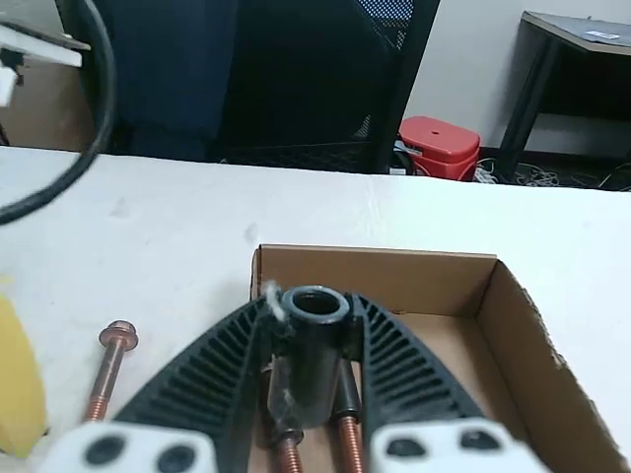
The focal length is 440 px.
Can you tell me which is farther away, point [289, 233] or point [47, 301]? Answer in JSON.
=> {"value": "point [289, 233]"}
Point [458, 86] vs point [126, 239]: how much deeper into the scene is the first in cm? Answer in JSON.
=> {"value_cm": 142.5}
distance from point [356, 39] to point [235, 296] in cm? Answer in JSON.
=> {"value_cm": 49.0}
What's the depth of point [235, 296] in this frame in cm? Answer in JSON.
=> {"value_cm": 30.2}
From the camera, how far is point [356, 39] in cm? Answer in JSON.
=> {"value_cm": 65.0}
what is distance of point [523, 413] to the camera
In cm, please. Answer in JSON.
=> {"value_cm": 25.0}
